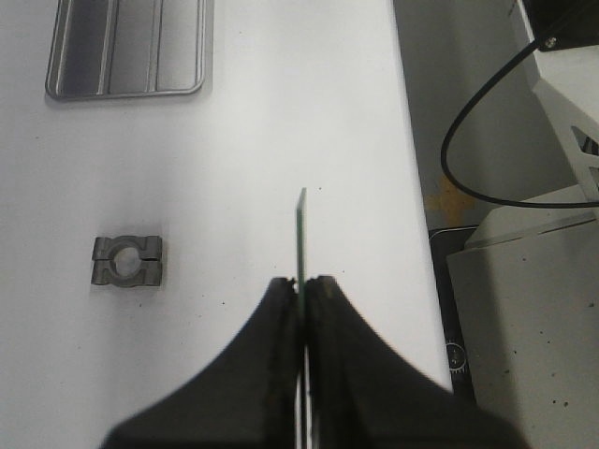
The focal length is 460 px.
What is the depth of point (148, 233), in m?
0.378
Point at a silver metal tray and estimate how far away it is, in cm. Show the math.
Pixel: (117, 49)
Edges: (51, 49), (205, 49)
Span in the image = 205 - 51 = 154 px
Actual span ≈ 14.2 cm
Depth = focal length * actual span / span in the image = 460 * 14.2 / 154 = 42.4 cm
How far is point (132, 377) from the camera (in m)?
0.342
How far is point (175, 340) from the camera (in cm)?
34.9
